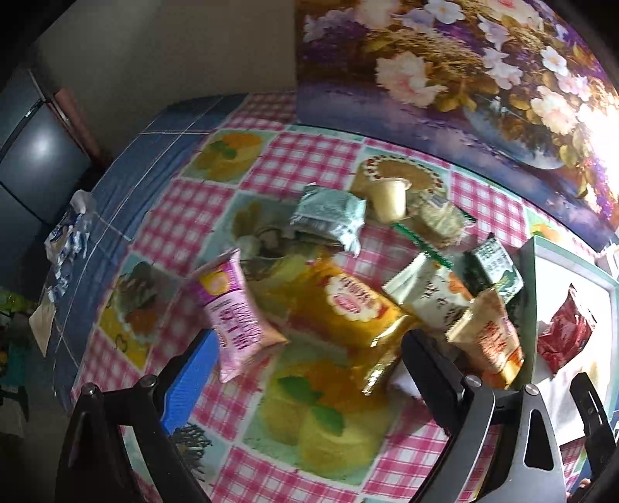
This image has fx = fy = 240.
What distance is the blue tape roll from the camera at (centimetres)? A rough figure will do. not in this picture
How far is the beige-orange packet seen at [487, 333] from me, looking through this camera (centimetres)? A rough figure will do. 13 cm
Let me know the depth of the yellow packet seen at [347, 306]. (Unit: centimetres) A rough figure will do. 16 cm
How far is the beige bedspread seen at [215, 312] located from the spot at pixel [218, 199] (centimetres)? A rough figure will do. beige bedspread not visible
